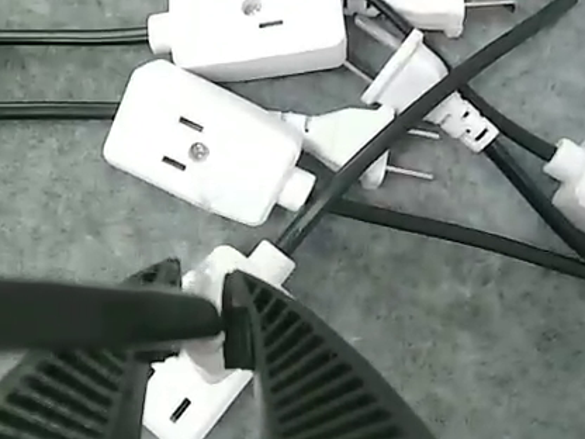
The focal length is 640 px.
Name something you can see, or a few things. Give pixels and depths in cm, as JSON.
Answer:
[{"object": "white outlet socket", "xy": [191, 391], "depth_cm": 16.5}]

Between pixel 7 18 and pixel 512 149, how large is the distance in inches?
6.27

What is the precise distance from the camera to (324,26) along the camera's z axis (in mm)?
168

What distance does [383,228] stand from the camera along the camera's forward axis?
0.633 feet

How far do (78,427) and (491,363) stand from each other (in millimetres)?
136

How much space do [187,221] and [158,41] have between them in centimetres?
5.3

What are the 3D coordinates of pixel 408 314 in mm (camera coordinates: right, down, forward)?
(33, 27, 191)

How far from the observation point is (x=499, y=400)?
0.191 meters

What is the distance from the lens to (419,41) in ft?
0.590

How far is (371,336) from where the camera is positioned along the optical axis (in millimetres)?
190

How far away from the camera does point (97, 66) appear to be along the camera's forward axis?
0.189m

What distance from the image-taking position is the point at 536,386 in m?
0.193

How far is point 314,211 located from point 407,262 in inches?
1.37

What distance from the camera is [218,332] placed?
12.1 centimetres

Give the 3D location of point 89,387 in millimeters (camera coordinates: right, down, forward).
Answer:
(-30, 25, 94)
